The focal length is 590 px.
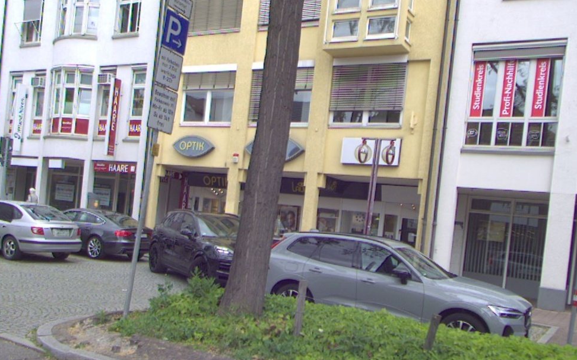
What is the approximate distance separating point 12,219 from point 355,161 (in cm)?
1015

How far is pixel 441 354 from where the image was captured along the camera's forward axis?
218 inches

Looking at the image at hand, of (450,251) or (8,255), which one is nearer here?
(8,255)

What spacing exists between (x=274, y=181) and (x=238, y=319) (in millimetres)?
1734

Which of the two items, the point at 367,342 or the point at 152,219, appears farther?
the point at 152,219

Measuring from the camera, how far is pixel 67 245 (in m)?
14.8

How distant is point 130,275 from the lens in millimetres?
14078

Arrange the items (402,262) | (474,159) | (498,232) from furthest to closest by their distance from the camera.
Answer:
1. (498,232)
2. (474,159)
3. (402,262)

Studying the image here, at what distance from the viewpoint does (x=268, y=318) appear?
7.03 metres

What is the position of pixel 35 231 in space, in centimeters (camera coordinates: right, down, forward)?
(-617, 122, 1418)

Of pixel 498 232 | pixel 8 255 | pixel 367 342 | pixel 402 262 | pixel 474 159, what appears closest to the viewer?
pixel 367 342

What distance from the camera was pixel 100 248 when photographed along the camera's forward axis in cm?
1676

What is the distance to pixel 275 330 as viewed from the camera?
640 cm

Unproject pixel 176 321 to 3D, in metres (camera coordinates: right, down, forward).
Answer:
(-1.33, 1.61, 6.80)

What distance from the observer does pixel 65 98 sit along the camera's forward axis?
25.9m

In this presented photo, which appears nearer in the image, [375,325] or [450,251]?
[375,325]

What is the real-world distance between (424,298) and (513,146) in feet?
40.9

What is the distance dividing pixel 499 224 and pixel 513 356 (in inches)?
579

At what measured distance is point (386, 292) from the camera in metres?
9.20

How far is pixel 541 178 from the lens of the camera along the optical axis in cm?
1614

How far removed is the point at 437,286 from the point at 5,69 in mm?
26352

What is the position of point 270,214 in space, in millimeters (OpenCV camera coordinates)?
(-222, 427, 7367)

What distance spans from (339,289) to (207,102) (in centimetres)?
1413
